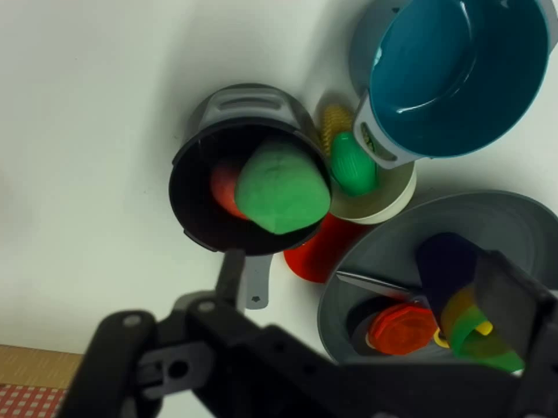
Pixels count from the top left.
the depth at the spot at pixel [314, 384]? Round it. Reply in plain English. The camera sees the spot at pixel [314, 384] at a depth of 8 centimetres.
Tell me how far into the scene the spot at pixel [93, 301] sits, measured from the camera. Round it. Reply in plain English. In this image, the depth of the spot at pixel [93, 301] is roughly 44 centimetres.
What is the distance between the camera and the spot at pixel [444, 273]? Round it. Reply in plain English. The spot at pixel [444, 273] sits 38 centimetres from the camera.
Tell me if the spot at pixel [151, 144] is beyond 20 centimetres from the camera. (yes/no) Yes.
